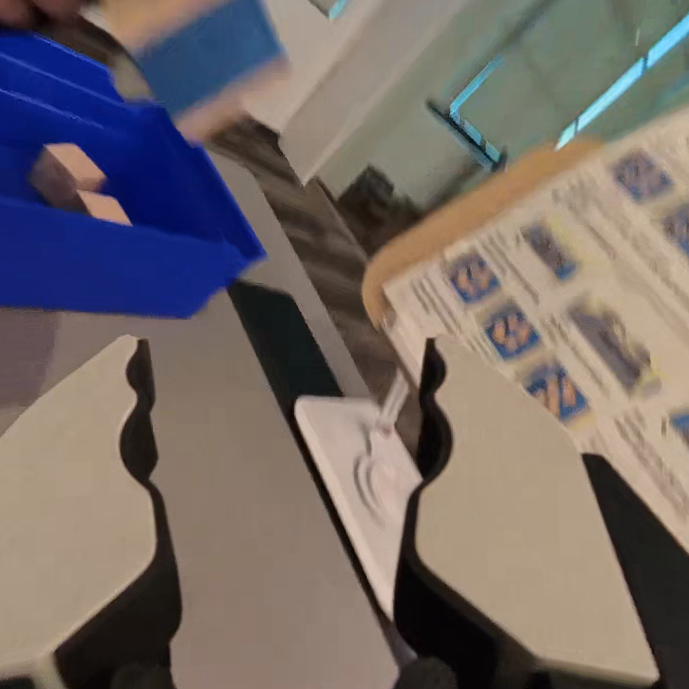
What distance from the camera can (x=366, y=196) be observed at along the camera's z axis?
420.3cm

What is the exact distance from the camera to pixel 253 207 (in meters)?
0.783

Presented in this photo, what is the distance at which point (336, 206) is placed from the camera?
381.1 cm

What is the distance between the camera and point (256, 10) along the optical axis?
15.2 cm

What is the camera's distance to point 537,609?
68 millimetres

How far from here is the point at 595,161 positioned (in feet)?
1.572

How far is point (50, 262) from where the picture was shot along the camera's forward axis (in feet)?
1.145
